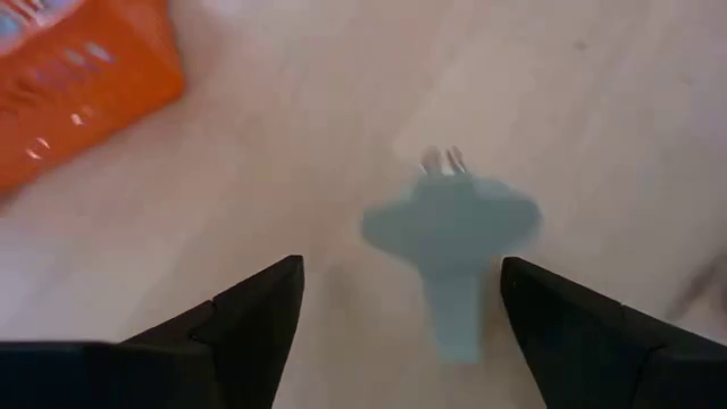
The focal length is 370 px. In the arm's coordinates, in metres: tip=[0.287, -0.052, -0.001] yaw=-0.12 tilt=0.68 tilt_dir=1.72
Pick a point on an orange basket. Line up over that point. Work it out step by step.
Orange basket: pixel (92, 72)
Where the gripper would land: (407, 278)
Error right in the image ≈ -0.107 m
Error up in the image ≈ 0.073 m
Image right, in the arm's axes = (cos(yaw), sin(yaw)) = (cos(-0.12), sin(-0.12)) = (0.993, -0.120)
Image up, in the arm's axes = (-sin(yaw), cos(yaw)) = (0.120, 0.993)
Move = error right * image right + error up * image up = -0.107 * (0.993, -0.120) + 0.073 * (0.120, 0.993) = (-0.097, 0.085) m
Goal = tip + move = (0.287, -0.052) + (-0.097, 0.085) = (0.190, 0.033) m
Length of the move = sqrt((-0.097)^2 + 0.085^2) = 0.129 m
Lined up to begin with (within 0.02 m)? 0.129 >= 0.02, so no
